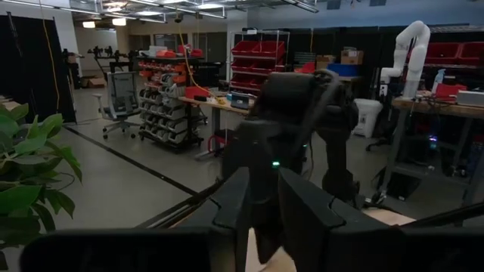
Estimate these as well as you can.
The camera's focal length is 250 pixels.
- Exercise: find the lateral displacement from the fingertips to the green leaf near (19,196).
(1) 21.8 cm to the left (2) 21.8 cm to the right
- 1
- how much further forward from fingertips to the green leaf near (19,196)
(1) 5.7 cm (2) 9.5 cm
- 2
